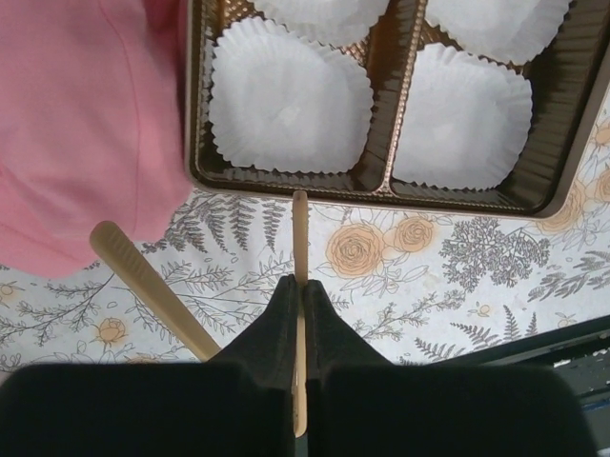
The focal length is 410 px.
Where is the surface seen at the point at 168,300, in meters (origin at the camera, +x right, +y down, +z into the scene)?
(-0.048, 0.025, 0.143)

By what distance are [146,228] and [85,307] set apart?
11.6cm

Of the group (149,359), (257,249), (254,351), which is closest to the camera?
(254,351)

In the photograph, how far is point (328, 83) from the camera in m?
0.232

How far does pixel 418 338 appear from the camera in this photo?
31.0cm

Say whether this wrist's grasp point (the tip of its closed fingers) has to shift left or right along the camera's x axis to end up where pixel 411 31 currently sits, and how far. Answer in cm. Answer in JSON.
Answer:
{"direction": "right", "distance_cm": 4.9}

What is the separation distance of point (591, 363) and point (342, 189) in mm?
292

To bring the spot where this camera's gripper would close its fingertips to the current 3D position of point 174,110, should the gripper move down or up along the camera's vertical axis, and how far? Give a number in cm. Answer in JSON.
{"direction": "up", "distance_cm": 7.1}

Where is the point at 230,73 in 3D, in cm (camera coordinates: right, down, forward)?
(-3.9, -8.2, 21.7)

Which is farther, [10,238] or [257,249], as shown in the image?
[257,249]

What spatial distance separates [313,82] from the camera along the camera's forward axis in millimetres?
231

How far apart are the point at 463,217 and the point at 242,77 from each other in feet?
0.555

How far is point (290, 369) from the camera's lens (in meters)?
0.069

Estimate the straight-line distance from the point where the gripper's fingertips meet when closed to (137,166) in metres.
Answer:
0.091

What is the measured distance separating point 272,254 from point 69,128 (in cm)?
14.2

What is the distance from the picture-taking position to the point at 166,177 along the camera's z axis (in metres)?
0.184

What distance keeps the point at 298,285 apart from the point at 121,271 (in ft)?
0.187

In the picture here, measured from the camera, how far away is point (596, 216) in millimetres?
289

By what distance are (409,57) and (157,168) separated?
126 mm

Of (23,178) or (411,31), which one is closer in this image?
(23,178)

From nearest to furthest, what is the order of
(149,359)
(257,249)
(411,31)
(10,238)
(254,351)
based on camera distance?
(254,351), (411,31), (10,238), (257,249), (149,359)

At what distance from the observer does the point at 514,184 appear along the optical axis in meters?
0.244

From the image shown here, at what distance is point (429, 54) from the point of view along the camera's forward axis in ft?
0.743

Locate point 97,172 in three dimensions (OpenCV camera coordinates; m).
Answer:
(-0.088, -0.024, 0.174)

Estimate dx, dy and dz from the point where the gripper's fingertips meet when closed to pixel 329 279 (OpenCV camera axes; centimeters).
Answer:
(1.7, 1.5, 13.3)

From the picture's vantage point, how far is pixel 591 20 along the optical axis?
203 millimetres

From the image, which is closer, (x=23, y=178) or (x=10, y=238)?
(x=23, y=178)
